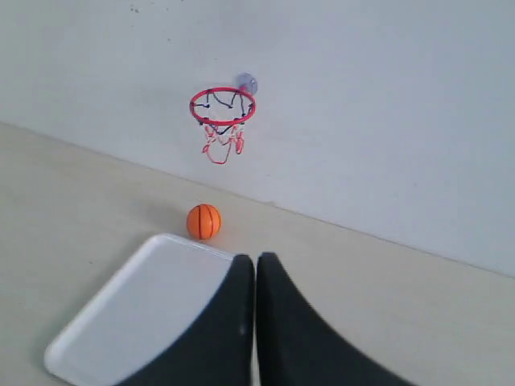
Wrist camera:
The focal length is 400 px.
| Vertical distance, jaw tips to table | 0.38 meters. |
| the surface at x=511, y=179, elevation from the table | 0.18 meters. |
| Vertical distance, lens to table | 0.47 meters. |
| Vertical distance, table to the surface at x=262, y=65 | 0.27 meters. |
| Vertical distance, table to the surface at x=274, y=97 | 0.22 meters. |
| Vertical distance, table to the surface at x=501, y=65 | 0.34 meters. |
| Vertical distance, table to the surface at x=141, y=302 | 0.00 meters. |
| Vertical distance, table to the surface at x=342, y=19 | 0.36 meters. |
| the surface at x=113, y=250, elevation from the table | 0.00 meters. |
